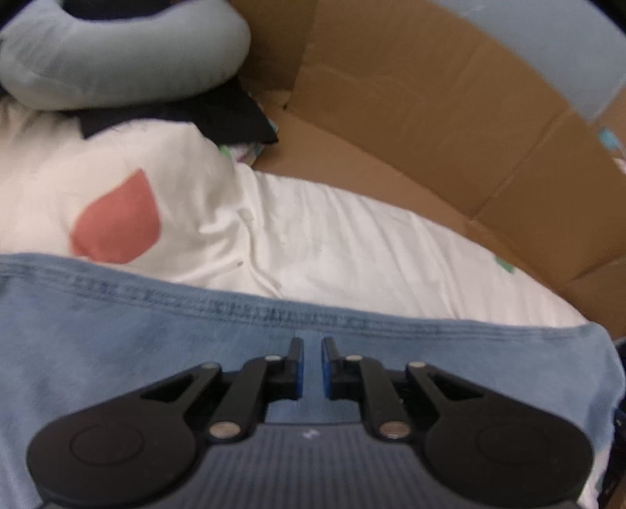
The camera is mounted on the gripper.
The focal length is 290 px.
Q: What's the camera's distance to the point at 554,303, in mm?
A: About 285 mm
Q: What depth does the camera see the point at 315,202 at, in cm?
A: About 24.7 cm
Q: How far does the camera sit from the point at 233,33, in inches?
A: About 7.9 in
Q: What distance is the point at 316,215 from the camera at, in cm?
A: About 24.1 cm
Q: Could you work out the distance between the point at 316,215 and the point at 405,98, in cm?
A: About 19.4 cm
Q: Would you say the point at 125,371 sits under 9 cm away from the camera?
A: No
